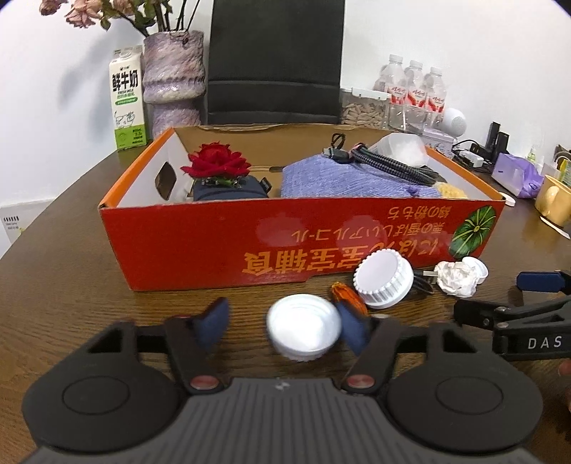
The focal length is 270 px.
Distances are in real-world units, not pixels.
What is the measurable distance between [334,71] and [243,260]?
1.452 feet

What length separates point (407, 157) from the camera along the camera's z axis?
0.288 m

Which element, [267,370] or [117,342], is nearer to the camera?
[117,342]

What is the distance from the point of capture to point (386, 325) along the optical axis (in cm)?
9.1

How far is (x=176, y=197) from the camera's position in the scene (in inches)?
9.76

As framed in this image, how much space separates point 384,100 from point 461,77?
0.340 m

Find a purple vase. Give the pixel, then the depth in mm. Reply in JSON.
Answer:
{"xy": [175, 79], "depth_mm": 406}

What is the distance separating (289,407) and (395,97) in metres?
0.636

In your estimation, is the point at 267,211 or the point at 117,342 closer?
the point at 117,342

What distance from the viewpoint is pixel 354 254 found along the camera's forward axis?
18.2 centimetres

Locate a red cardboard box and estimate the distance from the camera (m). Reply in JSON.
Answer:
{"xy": [199, 246], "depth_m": 0.155}

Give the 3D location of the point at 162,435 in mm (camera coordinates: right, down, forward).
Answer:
(-24, 39, 38)

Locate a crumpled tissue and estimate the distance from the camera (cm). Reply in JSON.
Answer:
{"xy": [456, 278], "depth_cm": 18.0}

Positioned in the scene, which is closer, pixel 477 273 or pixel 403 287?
pixel 403 287

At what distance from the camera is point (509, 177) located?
42.4cm

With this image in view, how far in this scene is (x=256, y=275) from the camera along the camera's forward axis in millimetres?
179

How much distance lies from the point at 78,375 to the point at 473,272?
0.247 metres

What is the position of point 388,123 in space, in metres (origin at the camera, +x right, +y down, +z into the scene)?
(0.226, -0.248, 0.503)

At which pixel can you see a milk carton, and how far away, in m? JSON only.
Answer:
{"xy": [128, 100], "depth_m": 0.437}

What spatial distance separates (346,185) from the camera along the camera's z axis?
22.3cm

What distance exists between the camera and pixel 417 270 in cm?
18.5

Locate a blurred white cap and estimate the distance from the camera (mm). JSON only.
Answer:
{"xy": [303, 329], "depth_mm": 134}

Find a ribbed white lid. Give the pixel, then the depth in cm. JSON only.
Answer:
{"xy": [383, 278], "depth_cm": 16.2}
